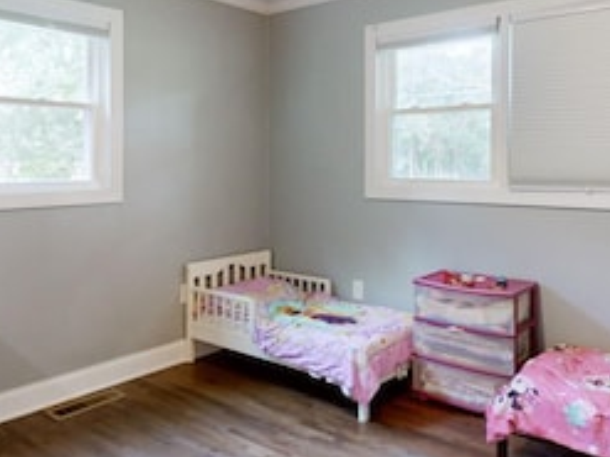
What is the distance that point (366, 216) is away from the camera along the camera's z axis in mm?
4009

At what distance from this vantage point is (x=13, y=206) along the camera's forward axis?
3.16 m

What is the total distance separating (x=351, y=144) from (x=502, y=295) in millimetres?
1482

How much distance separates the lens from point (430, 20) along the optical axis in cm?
354

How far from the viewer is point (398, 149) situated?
3868mm

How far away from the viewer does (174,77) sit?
12.6 ft

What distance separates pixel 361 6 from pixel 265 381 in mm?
2526

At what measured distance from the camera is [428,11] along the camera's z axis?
3558 millimetres

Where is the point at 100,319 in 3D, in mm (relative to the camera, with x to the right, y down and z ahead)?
(-1223, 516, 3613)

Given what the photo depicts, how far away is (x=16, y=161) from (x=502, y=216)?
2747mm

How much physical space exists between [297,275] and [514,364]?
5.69 feet

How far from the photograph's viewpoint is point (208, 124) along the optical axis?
13.5 feet

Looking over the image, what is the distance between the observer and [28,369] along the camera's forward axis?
3.32m

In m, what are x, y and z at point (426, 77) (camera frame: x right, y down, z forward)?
(0.78, -0.99, 3.70)

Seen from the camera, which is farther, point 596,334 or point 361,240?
point 361,240

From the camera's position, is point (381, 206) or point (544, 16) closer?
point (544, 16)

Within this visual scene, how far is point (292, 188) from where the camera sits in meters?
4.42

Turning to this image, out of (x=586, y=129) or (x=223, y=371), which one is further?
(x=223, y=371)

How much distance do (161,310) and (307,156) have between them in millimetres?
1467

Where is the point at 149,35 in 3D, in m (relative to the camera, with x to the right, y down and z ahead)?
(-1.00, -1.26, 3.66)

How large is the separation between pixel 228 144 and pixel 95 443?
2.14 metres
